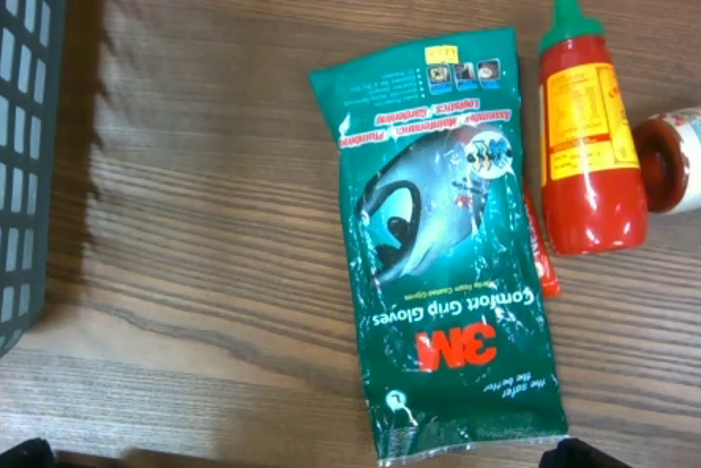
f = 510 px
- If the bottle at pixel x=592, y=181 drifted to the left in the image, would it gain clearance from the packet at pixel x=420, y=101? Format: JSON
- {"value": "no"}
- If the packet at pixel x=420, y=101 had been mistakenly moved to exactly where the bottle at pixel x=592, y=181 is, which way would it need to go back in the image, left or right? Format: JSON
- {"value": "left"}
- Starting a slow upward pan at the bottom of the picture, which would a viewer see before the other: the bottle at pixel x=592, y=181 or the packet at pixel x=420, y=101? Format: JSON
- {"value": "the bottle"}
